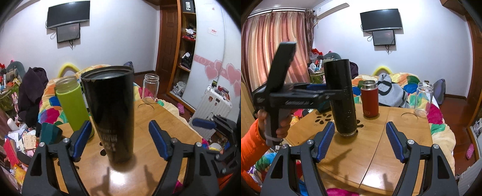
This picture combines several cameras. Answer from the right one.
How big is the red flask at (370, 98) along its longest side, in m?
0.134
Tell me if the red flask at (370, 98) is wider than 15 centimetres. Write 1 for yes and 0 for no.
0
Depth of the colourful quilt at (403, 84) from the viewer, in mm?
815
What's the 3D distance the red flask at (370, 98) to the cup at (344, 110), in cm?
11.6
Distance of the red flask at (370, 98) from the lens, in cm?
30.6
